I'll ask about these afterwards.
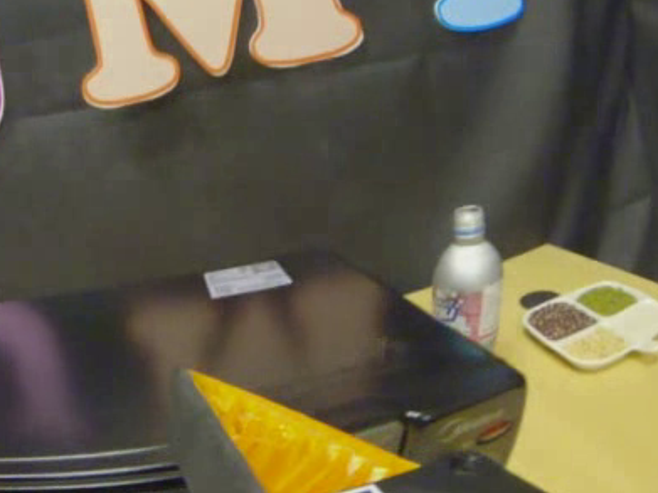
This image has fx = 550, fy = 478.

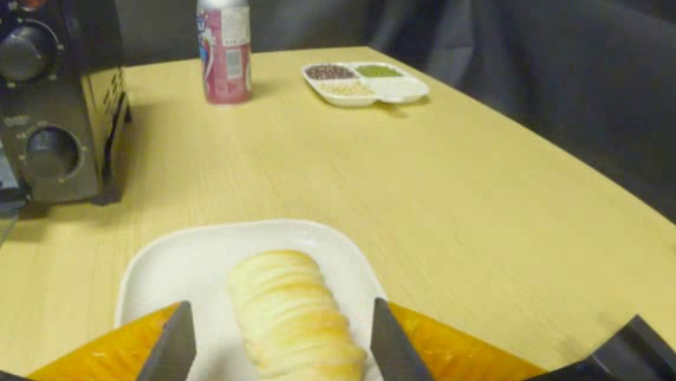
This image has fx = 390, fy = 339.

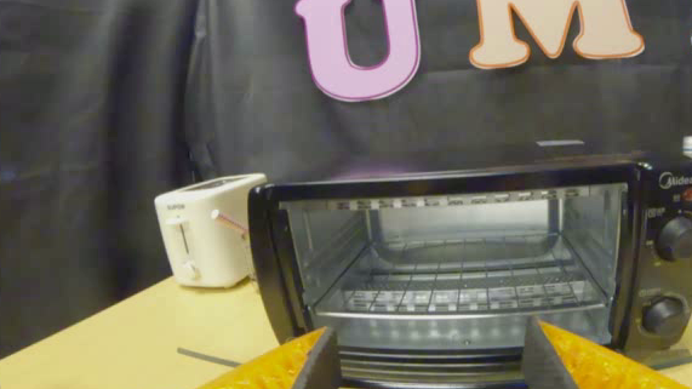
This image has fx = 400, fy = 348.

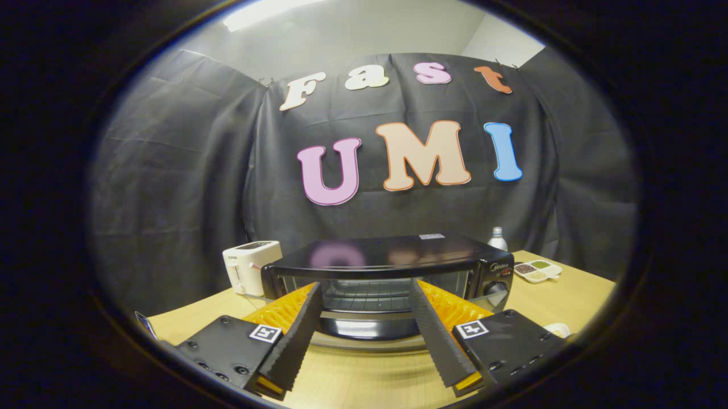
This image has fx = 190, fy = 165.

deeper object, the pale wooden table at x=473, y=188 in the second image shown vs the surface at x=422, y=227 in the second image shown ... The pale wooden table at x=473, y=188 in the second image shown.
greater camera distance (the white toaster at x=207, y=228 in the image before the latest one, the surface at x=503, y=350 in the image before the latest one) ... The white toaster at x=207, y=228 in the image before the latest one.
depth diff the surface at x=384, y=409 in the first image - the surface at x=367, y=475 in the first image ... 3.4 inches.
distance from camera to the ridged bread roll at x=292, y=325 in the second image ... 6.5 inches.
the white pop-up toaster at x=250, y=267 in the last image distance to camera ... 14.6 inches.
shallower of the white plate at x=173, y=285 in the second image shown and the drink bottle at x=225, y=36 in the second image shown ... The white plate.
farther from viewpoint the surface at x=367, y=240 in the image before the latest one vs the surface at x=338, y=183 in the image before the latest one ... The surface at x=367, y=240 in the image before the latest one.
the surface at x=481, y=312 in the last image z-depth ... 3.2 inches.
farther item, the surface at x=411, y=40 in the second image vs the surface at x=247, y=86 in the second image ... The surface at x=411, y=40 in the second image.
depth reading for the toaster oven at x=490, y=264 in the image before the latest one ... 17.4 inches.
